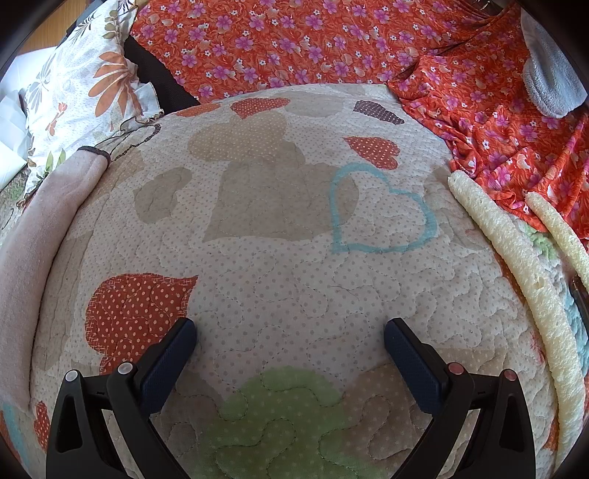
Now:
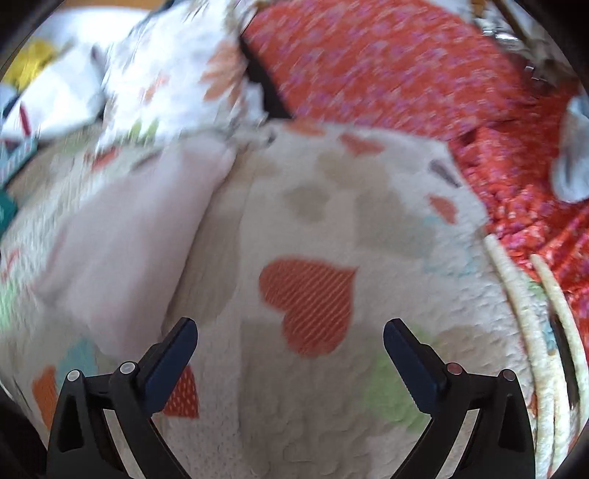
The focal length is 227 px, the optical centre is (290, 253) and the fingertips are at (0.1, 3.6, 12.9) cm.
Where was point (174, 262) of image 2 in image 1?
[20, 300]
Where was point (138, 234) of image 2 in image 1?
out of view
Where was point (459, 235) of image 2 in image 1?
[405, 182]
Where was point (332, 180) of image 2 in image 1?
[201, 155]
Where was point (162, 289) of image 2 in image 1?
[12, 330]
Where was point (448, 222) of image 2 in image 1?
[382, 168]
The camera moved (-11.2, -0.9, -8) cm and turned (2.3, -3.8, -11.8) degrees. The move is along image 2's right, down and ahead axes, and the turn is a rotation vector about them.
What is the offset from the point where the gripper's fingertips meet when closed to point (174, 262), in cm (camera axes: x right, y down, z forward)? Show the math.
Match in image 1: (20, 300)
Lens distortion: too large to triangulate
Estimated depth ~ 15.9 cm
Right of the camera ~ -9.0 cm
Down from the camera ~ 0.7 cm
From the fingertips = (right, down, depth) - fingertips = (-9.0, 0.7, 15.9) - (0.1, 3.6, 12.9) = (-9.1, -2.9, 3.0) cm
Between the fingers? no
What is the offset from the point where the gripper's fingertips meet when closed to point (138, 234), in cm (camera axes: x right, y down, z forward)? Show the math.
Match in image 1: out of view, so can't triangulate
Estimated depth ~ 14.2 cm
Right of the camera ~ -11.4 cm
Down from the camera ~ -1.4 cm
From the fingertips = (right, down, depth) - fingertips = (-11.4, -1.4, 14.2) - (0.1, 3.6, 12.9) = (-11.5, -5.0, 1.3) cm
Between the fingers? no
